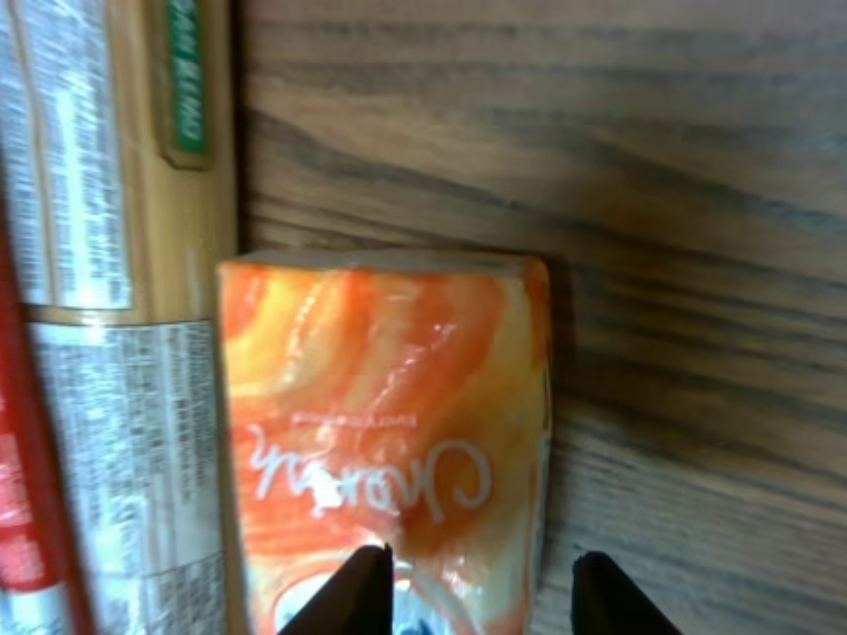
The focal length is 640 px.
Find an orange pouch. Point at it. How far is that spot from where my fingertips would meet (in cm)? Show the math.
Where the fingertips would meet: at (486, 582), depth ~ 9.5 cm
Orange pouch: at (387, 342), depth ~ 9.6 cm
Ahead = object depth - fingertip depth = 9.6 - 9.5 = 0.1 cm
Right of the fingertips ~ -1.5 cm
Down from the fingertips ~ -3.6 cm
Total distance = sqrt(ahead**2 + right**2 + down**2) = sqrt(0.1**2 + (-1.5)**2 + (-3.6)**2) = 3.9 cm
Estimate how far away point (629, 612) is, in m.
0.071
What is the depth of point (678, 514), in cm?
11.7
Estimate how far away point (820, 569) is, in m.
0.112
